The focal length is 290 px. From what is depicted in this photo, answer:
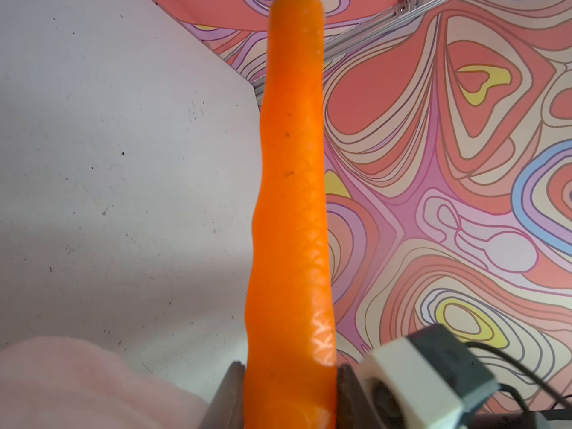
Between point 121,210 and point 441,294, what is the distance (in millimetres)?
680

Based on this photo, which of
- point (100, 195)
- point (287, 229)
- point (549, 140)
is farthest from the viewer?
point (549, 140)

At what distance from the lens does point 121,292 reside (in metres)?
0.308

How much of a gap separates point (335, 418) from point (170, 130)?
454mm

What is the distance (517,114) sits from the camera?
62.3 cm

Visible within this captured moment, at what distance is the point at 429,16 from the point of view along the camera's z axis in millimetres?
699

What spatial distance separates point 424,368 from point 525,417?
4.25 inches

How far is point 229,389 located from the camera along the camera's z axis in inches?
3.13

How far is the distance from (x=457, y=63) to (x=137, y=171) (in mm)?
722

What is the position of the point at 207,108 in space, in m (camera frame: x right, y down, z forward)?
(-0.153, -0.196, 0.565)

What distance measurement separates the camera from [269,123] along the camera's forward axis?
9.5cm

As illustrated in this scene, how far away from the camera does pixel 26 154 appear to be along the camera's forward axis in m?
0.260

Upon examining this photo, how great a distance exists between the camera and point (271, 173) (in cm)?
8.9

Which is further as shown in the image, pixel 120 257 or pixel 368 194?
pixel 368 194

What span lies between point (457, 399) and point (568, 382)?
749mm

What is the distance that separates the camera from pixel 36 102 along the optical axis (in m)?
0.280

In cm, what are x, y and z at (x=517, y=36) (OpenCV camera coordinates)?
(50.3, -36.3, 62.6)

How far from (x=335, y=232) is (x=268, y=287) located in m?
0.712

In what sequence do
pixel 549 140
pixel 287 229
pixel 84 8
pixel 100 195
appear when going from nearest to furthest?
pixel 287 229 < pixel 100 195 < pixel 84 8 < pixel 549 140

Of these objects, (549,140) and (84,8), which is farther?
(549,140)

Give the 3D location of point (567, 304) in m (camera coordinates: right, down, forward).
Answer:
(0.576, 0.171, 0.584)

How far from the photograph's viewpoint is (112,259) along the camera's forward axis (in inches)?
12.14

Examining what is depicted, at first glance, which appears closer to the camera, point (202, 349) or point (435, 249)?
point (202, 349)
